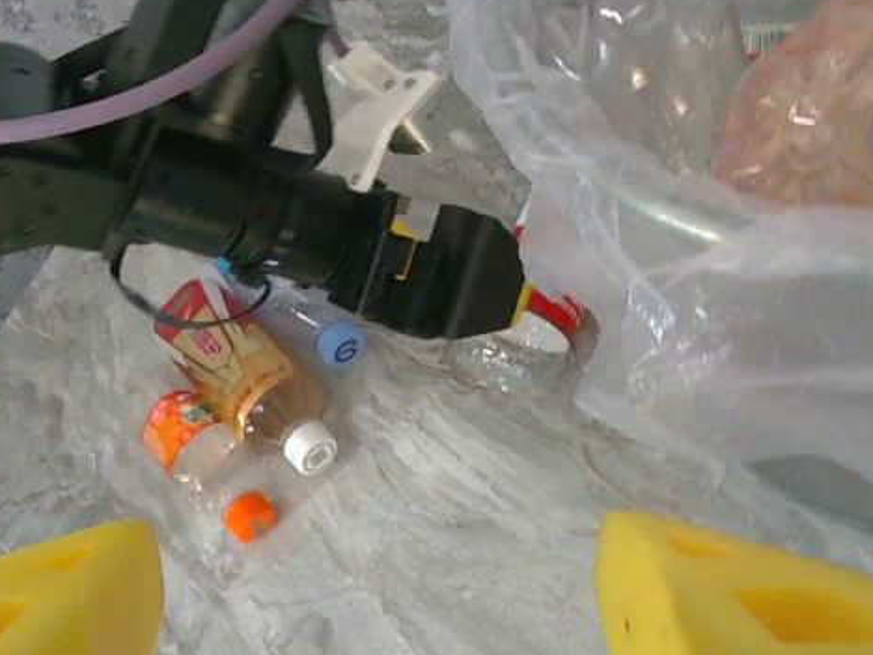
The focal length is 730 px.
Operator: If a zoomed-in crop is centered on the orange-labelled bottle near (172,433) and I want it on the white cap near (310,448) instead, which way do I slide the crop, right or left?
Robot: Right
Operator: Pulling a string tight with the white cap near (310,448) as the anchor and the orange-labelled bottle near (172,433) as the far end, which way does it stretch in the image, right or left?
Robot: Left
Operator: Suppose the loose orange cap near (250,515) gets flicked horizontally so it crosses the whole picture before leaving. Does it go left or right?
Robot: Right
